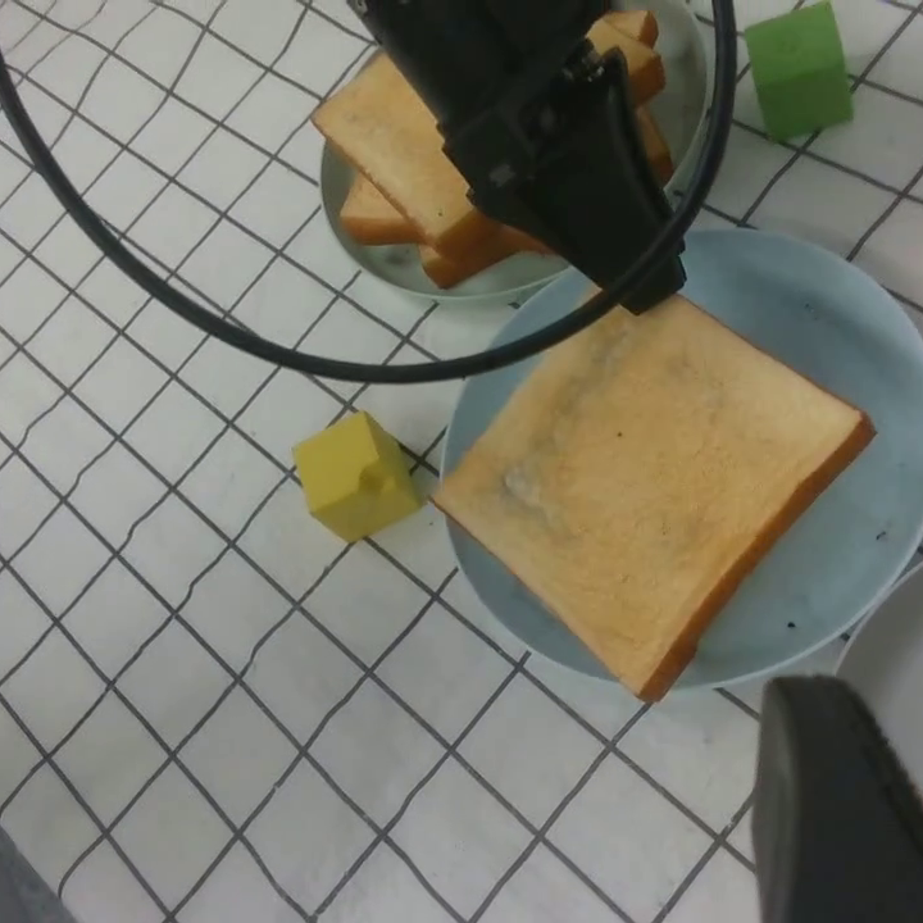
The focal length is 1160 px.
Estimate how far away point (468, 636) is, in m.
0.455
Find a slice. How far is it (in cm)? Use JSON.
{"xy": [664, 444], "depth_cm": 40.6}
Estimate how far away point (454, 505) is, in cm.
43.4
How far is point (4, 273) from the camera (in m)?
0.654
